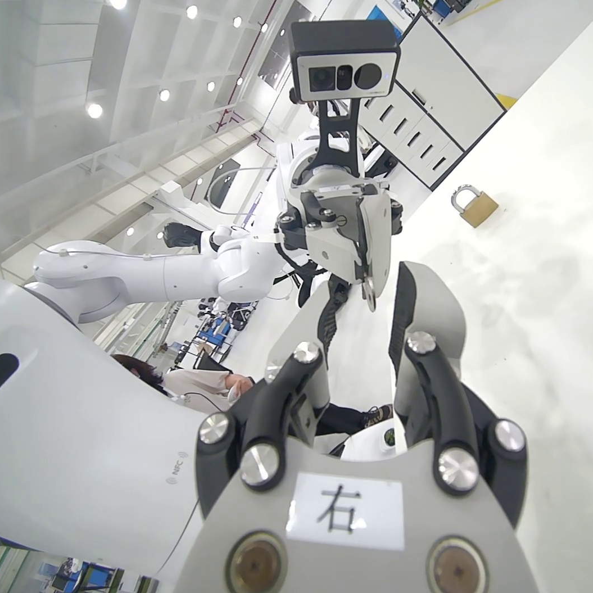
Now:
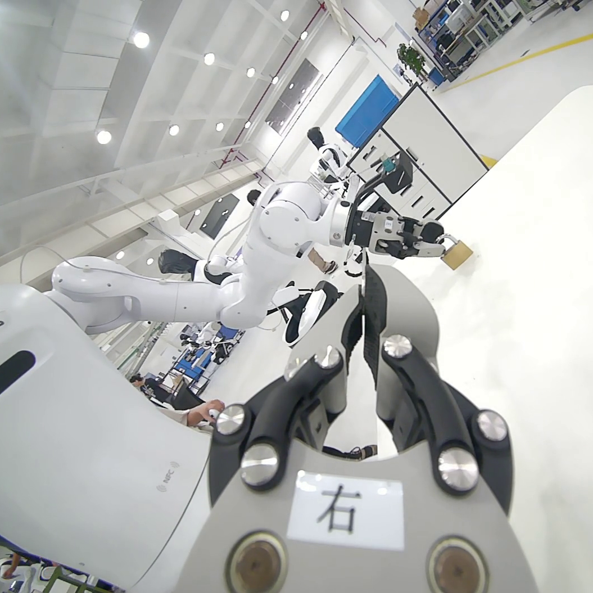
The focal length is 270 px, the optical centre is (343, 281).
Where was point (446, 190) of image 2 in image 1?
[457, 137]
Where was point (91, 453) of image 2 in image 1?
[92, 451]
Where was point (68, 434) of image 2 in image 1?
[65, 435]
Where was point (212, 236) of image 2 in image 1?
[217, 205]
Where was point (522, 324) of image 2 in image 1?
[566, 293]
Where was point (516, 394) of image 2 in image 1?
[559, 380]
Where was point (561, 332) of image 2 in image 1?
out of view
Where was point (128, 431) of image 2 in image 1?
[130, 424]
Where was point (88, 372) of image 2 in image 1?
[80, 367]
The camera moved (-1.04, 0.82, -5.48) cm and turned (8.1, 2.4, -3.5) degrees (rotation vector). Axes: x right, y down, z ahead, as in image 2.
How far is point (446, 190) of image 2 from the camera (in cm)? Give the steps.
Same point in image 1: (457, 137)
Lens distortion: small
Without the rotation = (457, 137) rotated by (-8.1, -2.4, 3.5) degrees = (444, 191)
Shift in x = 444 - 446 = -2 px, too small to triangulate
Depth ≈ 205.1 cm
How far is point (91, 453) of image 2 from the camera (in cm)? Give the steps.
Same point in image 1: (92, 451)
Lens distortion: too large to triangulate
Depth ≈ 29.8 cm
